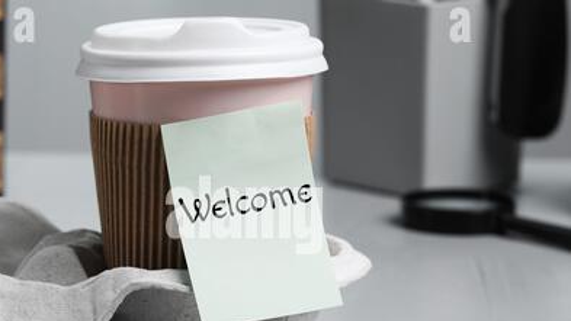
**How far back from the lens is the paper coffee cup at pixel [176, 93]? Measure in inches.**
That's 28.9 in.

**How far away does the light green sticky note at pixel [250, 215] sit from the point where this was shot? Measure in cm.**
About 74.3 cm from the camera.

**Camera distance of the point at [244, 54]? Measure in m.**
0.728 m or so.

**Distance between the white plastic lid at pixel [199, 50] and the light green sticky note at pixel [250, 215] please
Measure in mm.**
About 64 mm.

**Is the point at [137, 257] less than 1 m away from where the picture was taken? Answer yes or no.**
Yes.

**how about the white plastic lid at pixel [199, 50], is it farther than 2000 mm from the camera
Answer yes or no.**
No.

